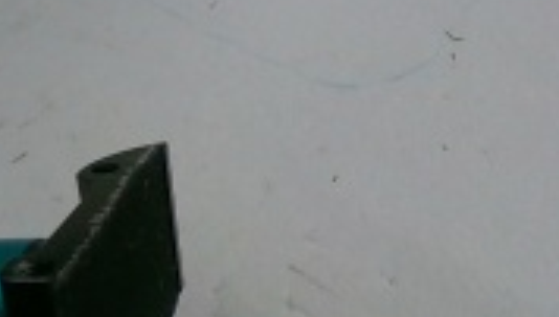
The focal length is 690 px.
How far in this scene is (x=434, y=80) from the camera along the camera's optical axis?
22.4cm

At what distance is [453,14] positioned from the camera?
24.8 centimetres

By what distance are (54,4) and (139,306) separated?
6.77 inches

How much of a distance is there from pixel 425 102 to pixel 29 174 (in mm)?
119

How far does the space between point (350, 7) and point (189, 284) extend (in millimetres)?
124

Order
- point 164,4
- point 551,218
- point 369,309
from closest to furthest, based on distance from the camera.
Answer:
point 369,309, point 551,218, point 164,4

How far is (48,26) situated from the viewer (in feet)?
0.772

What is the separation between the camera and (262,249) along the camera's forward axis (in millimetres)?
178

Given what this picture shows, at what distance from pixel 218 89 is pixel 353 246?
7.0cm

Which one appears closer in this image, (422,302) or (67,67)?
(422,302)

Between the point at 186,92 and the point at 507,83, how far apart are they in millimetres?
104

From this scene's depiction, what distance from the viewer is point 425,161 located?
0.655 feet

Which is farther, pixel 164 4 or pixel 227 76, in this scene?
pixel 164 4

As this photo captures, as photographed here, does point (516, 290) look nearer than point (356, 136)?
Yes

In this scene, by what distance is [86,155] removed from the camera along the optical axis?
0.198 metres

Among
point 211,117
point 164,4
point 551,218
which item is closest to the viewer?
point 551,218

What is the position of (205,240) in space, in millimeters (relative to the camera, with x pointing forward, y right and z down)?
(180, -19, 22)

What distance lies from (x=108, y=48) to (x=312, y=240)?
98 millimetres

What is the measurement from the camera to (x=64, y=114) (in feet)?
0.685

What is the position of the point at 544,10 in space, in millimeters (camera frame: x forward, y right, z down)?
(250, 99, -54)

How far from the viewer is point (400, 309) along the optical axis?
0.546ft

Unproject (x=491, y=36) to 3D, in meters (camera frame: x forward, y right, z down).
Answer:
(0.240, 0.075, -0.043)

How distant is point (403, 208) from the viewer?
0.188m
